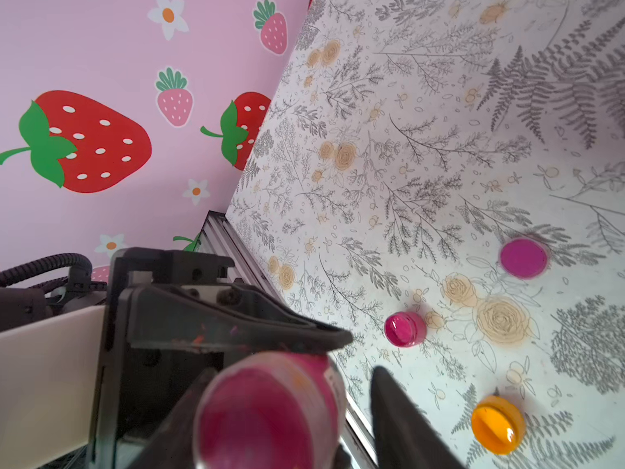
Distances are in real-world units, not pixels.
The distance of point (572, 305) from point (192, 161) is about 61.6 centimetres.
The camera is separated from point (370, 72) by 38.3 centimetres.
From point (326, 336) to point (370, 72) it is 38.1 centimetres.
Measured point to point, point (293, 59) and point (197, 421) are 54.5 centimetres apart.
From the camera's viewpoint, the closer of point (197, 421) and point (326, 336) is point (197, 421).
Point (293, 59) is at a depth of 49.4 centimetres.
